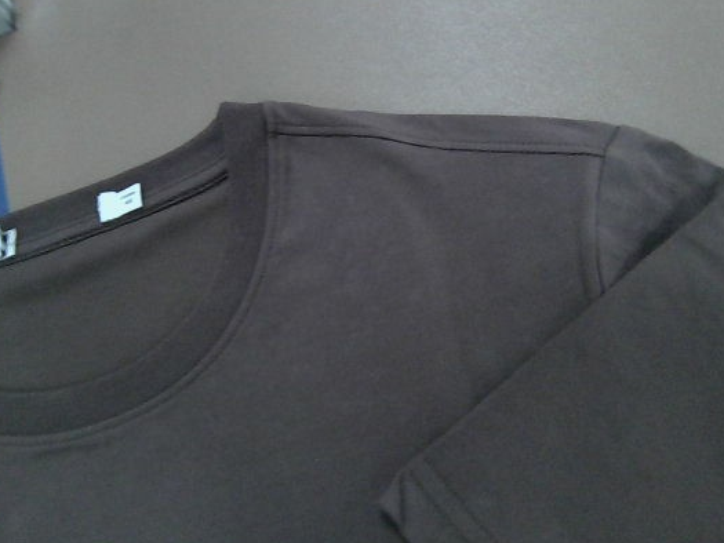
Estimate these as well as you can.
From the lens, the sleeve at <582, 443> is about 22 cm away.
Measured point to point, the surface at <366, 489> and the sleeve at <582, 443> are 7 cm apart.
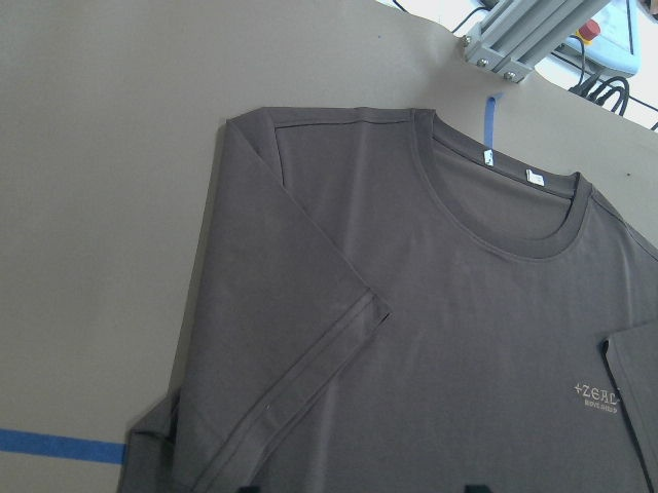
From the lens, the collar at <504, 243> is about 41 cm away.
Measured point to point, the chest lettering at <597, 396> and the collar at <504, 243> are 15 cm apart.
